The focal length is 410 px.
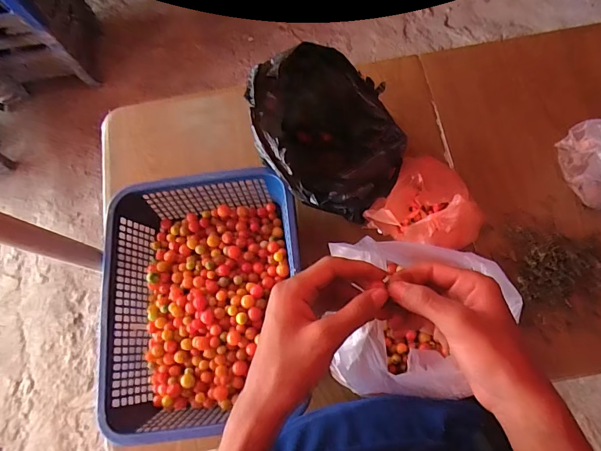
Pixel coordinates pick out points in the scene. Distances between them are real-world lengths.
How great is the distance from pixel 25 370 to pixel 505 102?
5.323ft

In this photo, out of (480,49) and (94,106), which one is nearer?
(480,49)

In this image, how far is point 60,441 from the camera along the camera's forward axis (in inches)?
53.32

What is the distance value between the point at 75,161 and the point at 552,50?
1.70 m

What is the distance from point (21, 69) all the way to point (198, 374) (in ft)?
5.24

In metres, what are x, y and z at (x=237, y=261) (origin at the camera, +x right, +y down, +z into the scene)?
(-0.096, 0.056, 0.643)

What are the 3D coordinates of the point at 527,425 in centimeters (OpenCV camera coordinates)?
(15.4, 13.5, 26.2)

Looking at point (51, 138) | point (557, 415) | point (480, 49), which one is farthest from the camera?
point (51, 138)

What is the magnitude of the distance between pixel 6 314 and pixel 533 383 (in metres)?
1.73

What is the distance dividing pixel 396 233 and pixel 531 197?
9.95 inches

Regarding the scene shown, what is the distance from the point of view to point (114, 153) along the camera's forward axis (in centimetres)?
78.0

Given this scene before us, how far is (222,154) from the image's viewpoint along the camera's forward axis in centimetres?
80.8

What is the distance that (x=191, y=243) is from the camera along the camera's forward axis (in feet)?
2.21

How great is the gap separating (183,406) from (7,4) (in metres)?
1.52

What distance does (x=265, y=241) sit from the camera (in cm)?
66.0

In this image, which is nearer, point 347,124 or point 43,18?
point 347,124

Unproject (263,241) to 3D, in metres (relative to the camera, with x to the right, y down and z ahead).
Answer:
(-0.058, 0.026, 0.660)

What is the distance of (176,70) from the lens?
1.83 metres

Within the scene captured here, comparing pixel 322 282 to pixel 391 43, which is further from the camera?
pixel 391 43

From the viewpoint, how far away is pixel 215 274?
637mm

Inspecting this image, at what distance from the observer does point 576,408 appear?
117.7 cm

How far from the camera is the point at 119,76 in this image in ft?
5.91

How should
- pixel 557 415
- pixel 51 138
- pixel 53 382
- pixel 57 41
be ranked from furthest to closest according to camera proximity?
pixel 51 138 > pixel 57 41 > pixel 53 382 > pixel 557 415
